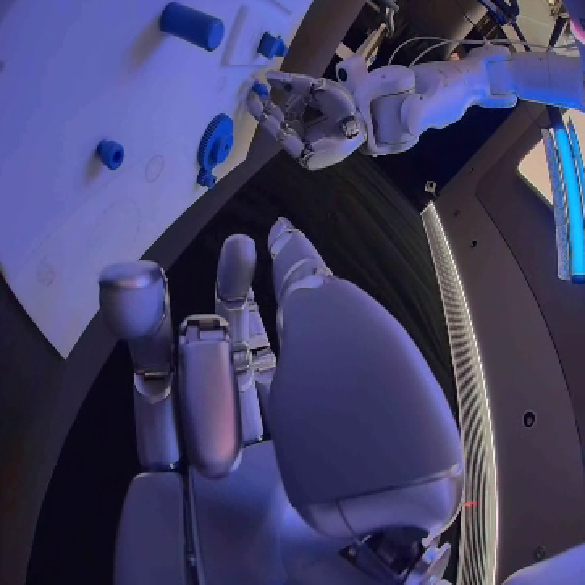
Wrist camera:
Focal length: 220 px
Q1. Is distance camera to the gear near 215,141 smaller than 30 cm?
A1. yes

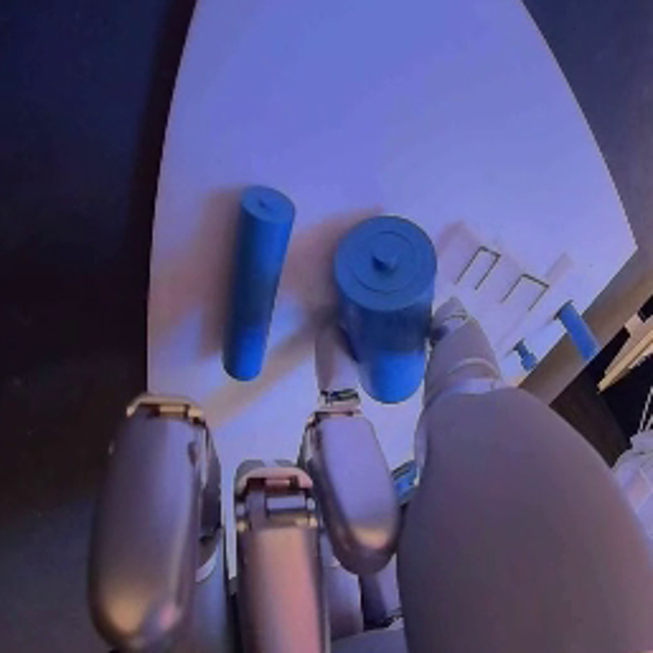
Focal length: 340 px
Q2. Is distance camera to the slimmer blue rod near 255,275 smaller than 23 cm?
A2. yes

